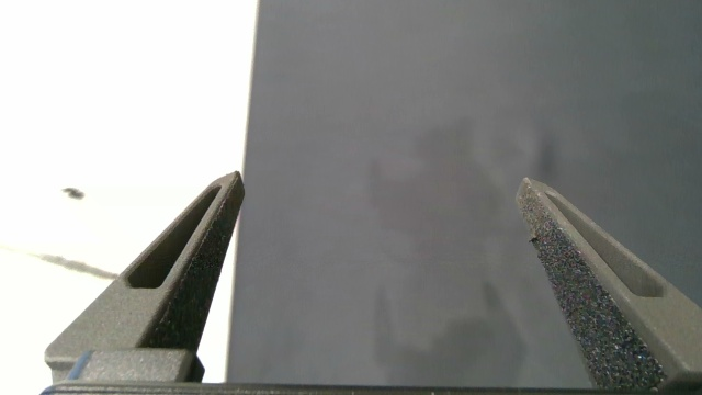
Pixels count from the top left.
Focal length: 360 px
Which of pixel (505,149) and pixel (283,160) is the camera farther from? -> Pixel (283,160) is deeper.
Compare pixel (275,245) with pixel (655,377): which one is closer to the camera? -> The nearer one is pixel (655,377).
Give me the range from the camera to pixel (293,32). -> That's 49.1 cm.
